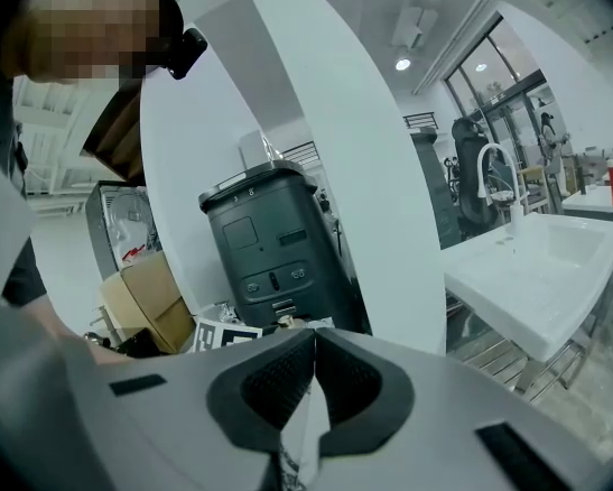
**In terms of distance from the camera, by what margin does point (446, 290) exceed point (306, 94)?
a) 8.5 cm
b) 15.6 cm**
a

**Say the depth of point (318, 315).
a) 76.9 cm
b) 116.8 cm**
a

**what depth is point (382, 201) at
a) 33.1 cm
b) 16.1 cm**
a

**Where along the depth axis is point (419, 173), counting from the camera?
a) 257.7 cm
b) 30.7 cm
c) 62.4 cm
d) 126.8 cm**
b

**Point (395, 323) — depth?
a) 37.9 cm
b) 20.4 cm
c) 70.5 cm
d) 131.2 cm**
a

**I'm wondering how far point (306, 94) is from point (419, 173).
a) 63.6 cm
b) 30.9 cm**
b

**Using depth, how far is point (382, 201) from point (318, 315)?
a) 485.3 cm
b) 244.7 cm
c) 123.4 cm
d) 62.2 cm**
d

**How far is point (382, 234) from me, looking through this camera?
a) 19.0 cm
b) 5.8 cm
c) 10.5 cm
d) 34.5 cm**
d

